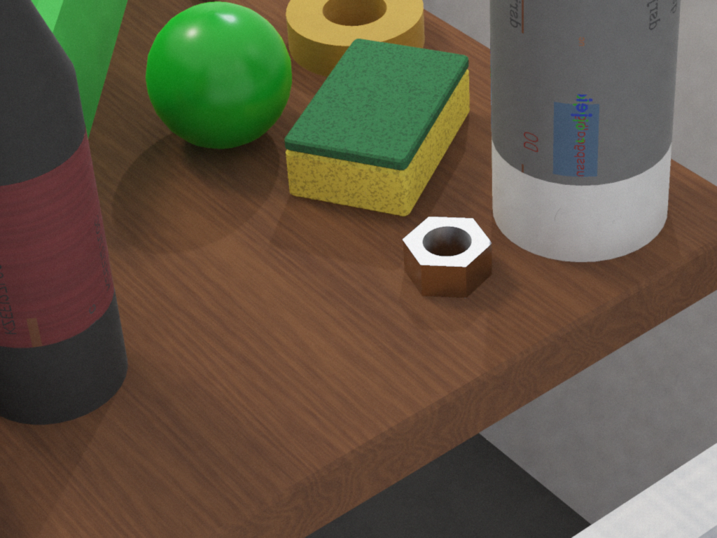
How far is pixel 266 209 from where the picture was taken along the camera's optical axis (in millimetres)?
818

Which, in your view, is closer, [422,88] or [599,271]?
[599,271]

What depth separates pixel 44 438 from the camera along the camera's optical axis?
712 mm

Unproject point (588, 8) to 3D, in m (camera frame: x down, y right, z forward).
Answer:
(-0.099, 0.087, 0.699)

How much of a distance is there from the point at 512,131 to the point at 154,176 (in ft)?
0.592

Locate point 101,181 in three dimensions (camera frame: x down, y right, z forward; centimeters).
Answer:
(-4.0, -11.7, 84.2)

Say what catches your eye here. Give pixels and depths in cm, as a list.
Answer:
- sponge (378, 127): 80.8 cm
- ball (218, 75): 81.0 cm

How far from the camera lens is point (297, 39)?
2.948 feet

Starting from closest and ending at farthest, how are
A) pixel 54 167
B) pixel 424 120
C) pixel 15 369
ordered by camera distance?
pixel 54 167 < pixel 15 369 < pixel 424 120

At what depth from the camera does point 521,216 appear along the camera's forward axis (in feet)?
2.545

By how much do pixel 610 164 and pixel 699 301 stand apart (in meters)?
0.750

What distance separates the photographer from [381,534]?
1.771m

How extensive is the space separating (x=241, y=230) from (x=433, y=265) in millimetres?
99

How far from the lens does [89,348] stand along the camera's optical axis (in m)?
0.706

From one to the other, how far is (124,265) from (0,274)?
4.96 inches

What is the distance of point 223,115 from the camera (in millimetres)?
818

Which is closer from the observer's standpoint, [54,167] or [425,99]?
[54,167]

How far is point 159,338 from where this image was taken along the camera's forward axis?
75.4cm
